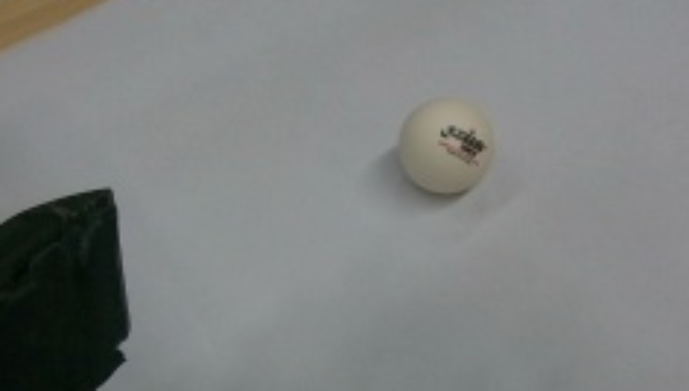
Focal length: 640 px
* **ball visible:** Y
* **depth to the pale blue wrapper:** no pale blue wrapper in this image
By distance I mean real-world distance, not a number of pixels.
* **the spot at column 421, row 161–the spot at column 275, row 1 distance:** 17.6 centimeters
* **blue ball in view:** N
